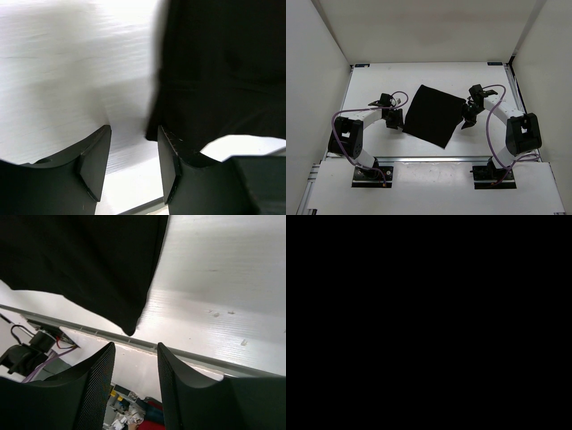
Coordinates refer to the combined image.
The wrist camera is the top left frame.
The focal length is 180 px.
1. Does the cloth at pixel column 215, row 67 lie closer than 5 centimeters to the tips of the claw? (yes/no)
No
